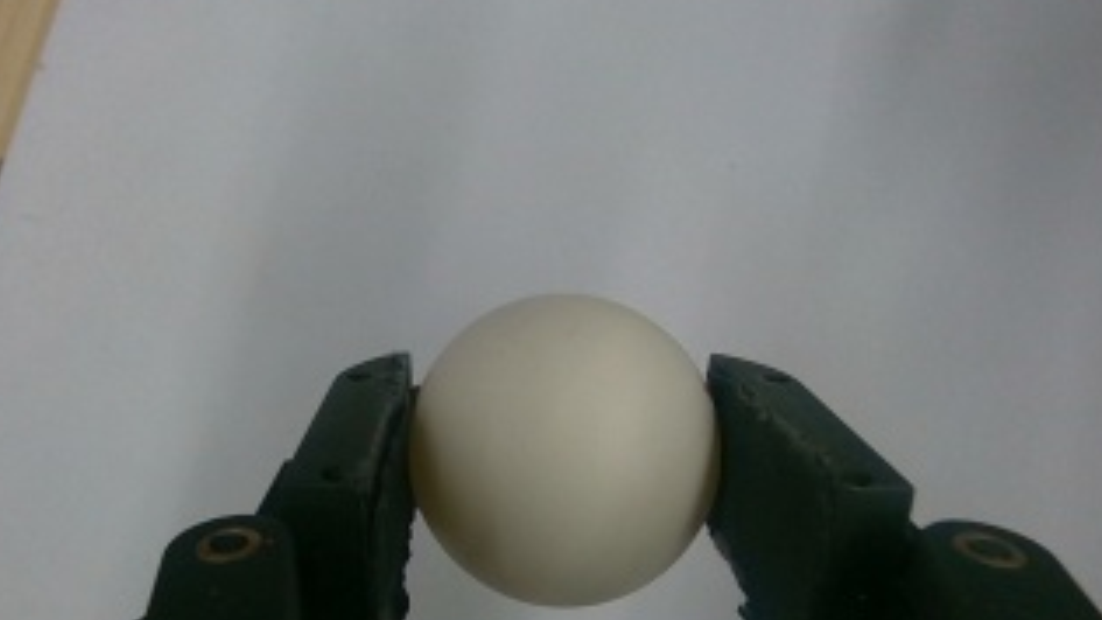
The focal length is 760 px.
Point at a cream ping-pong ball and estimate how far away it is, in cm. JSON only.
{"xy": [561, 429], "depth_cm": 7.6}
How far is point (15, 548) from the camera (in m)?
0.241
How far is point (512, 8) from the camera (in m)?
0.245
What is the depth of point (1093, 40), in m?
0.208
